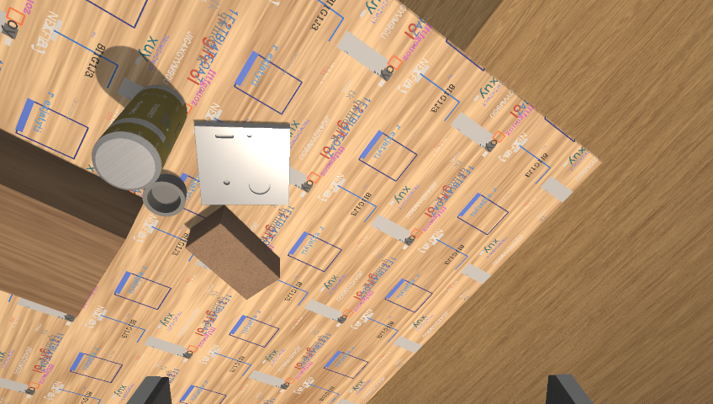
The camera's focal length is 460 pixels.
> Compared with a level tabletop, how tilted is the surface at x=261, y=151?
About 0 degrees.
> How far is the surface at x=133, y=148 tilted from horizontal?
About 0 degrees.
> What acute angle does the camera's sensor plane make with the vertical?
About 58 degrees.
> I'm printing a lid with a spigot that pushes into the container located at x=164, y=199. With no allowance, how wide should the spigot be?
About 1.4 in.
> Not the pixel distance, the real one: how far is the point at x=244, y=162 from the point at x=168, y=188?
About 3.7 in.
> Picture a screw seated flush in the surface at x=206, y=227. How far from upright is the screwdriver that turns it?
About 89 degrees.
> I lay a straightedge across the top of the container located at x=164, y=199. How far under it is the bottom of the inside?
About 0.7 in.
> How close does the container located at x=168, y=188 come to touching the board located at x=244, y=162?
About 0.6 in.
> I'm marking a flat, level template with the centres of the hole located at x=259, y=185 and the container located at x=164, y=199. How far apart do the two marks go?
About 4.2 in.
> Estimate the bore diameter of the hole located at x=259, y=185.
About 1.0 in.
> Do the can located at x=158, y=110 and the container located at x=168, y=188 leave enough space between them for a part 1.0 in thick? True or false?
True.
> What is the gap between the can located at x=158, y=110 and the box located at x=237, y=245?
About 4.1 in.
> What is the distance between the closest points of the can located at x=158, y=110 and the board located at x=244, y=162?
About 0.4 in.
